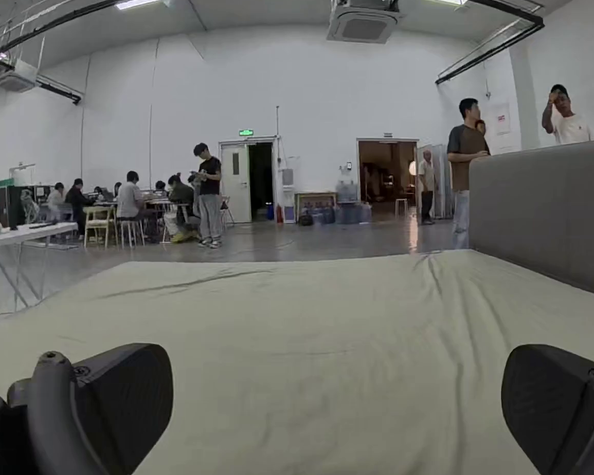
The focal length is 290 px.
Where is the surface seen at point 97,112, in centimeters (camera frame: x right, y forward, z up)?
(-588.8, 675.0, 335.5)

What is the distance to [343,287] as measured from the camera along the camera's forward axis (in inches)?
41.80

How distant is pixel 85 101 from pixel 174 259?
6958 mm

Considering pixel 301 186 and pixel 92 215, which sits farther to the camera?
pixel 301 186

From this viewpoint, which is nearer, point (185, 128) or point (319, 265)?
point (319, 265)

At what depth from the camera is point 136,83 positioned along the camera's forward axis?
6.659 m

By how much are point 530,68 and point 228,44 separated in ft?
27.597

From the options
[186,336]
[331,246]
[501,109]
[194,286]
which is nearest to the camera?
[186,336]

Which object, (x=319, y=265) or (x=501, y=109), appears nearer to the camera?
(x=319, y=265)

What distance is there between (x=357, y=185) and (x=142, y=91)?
20.912ft

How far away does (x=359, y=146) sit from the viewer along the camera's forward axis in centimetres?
731.1

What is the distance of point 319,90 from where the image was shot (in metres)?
6.769

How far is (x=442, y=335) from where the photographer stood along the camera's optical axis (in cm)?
63.5

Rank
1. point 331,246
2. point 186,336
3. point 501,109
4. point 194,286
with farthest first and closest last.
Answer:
1. point 501,109
2. point 331,246
3. point 194,286
4. point 186,336

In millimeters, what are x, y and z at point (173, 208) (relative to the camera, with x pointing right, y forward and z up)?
(-2156, 4807, 457)

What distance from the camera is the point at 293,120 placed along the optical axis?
690.1 centimetres

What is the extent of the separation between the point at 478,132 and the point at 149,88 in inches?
311.20

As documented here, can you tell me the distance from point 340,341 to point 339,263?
2.378 ft

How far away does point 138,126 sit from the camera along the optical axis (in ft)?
22.464

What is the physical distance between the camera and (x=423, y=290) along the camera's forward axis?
941mm

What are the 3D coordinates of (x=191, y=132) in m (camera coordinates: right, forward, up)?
(-2.779, 6.914, 2.611)

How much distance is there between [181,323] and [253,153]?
7011 mm

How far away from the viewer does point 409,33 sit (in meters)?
6.404
